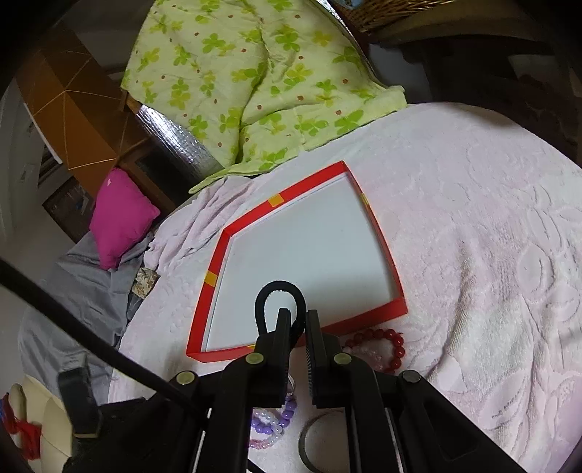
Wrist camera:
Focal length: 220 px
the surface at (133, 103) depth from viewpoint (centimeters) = 70.2
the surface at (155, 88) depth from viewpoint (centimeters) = 61.8
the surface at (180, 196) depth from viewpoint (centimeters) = 97.5
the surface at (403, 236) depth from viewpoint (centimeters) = 22.2
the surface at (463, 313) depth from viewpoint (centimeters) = 13.7
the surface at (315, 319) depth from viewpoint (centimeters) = 10.9
